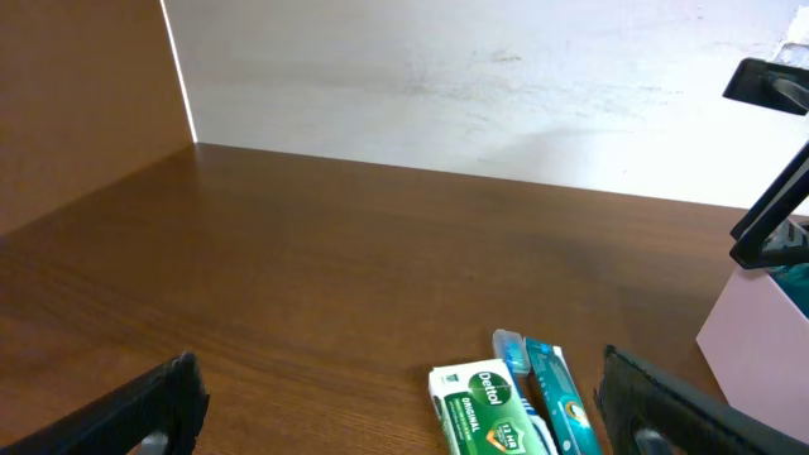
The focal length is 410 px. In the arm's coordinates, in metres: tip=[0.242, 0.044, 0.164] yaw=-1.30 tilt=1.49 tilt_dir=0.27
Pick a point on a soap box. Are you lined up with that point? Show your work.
Soap box: pixel (487, 427)
Spot straight below the gripper: below the image
Gap right in the image ≈ 0.051 m
Gap up in the image ≈ 0.080 m
Image right, in the arm's axes = (cos(yaw), sin(yaw)) = (cos(-1.30), sin(-1.30)) = (0.267, -0.964)
Image up, in the arm's axes = (-sin(yaw), cos(yaw)) = (0.964, 0.267)
Move = gap right × image right + gap up × image up = 0.051 × (0.267, -0.964) + 0.080 × (0.964, 0.267) = (0.091, -0.028) m
New position = tip + move = (0.242, 0.044) + (0.091, -0.028) = (0.333, 0.016) m
Distance to move = √(0.091² + (-0.028)²) = 0.095 m
Lined up (within 0.02 m)? 0.095 ≥ 0.02, so no
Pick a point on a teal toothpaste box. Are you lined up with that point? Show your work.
Teal toothpaste box: pixel (571, 418)
Spot straight below the gripper: below the image
Gap right in the image ≈ 0.108 m
Gap up in the image ≈ 0.094 m
Image right, in the arm's axes = (cos(yaw), sin(yaw)) = (cos(-1.30), sin(-1.30)) = (0.267, -0.964)
Image up, in the arm's axes = (-sin(yaw), cos(yaw)) = (0.964, 0.267)
Move = gap right × image right + gap up × image up = 0.108 × (0.267, -0.964) + 0.094 × (0.964, 0.267) = (0.119, -0.079) m
New position = tip + move = (0.242, 0.044) + (0.119, -0.079) = (0.361, -0.035) m
Distance to move = √(0.119² + (-0.079)²) = 0.143 m
Lined up (within 0.02 m)? 0.143 ≥ 0.02, so no
